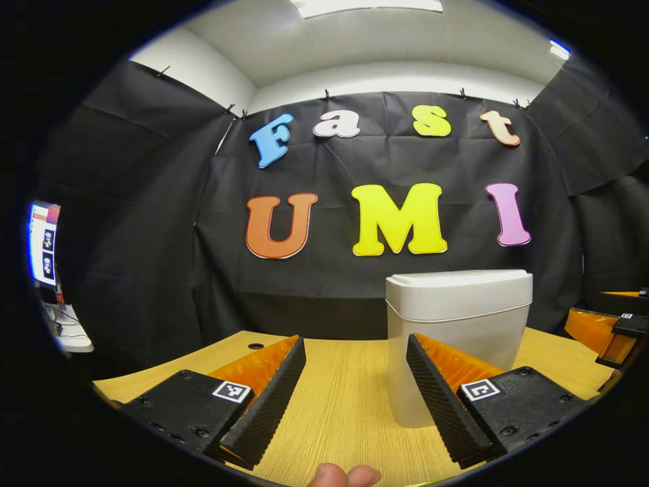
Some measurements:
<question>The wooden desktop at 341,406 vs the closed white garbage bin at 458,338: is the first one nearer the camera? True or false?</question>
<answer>False.</answer>
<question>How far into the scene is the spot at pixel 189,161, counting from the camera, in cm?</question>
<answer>Approx. 72.2 centimeters.</answer>
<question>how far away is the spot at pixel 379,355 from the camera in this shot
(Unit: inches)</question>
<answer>Approx. 19.7 inches.</answer>
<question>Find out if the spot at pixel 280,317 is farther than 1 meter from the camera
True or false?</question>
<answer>False.</answer>
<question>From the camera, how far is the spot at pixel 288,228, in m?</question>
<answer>Approx. 0.787 meters.</answer>
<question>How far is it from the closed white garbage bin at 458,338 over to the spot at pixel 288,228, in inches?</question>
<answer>Approx. 27.2 inches.</answer>
